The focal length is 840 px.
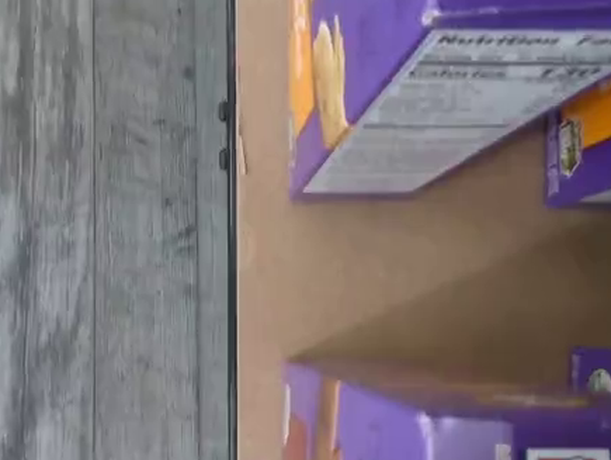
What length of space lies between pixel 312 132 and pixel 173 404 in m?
0.179

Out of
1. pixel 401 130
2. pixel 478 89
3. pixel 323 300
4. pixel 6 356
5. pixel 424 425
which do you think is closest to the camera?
pixel 424 425

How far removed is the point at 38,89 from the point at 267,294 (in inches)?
6.09

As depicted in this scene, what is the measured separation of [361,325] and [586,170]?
98 mm

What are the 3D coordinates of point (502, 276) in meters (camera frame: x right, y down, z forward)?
(0.077, 0.018, 0.333)

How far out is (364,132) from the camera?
209 mm

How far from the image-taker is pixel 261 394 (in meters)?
0.320

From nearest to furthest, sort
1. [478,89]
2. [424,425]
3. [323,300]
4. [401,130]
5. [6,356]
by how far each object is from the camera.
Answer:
[424,425] < [478,89] < [401,130] < [323,300] < [6,356]

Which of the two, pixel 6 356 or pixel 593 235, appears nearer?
pixel 593 235

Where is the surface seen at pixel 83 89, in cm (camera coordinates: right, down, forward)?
(-10.3, -6.5, 39.2)

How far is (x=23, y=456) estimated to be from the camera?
370mm

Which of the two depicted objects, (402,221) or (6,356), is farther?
(6,356)

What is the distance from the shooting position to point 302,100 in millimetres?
271

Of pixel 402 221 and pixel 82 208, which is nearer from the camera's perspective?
pixel 402 221

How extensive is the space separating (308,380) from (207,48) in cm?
20.8

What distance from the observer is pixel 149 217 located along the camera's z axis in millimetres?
389

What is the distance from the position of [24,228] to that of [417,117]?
9.53 inches

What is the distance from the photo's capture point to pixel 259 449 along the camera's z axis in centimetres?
31.8

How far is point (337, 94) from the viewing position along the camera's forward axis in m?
0.209

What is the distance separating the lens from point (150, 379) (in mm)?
381

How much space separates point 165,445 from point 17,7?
212mm

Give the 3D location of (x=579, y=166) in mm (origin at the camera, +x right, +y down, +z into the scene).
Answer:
(98, -22, 308)

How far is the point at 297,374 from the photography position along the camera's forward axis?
0.273 metres
